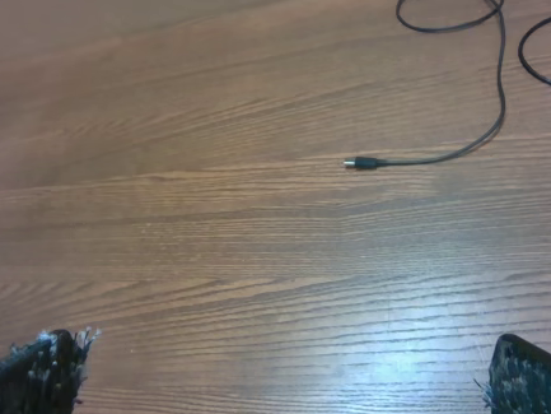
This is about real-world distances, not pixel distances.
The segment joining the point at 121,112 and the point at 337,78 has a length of 36.9 centimeters.
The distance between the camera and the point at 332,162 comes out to 51.2 centimeters.
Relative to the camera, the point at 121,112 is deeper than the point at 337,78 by 11.8 centimeters.
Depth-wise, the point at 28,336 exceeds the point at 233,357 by 9.5 centimeters.
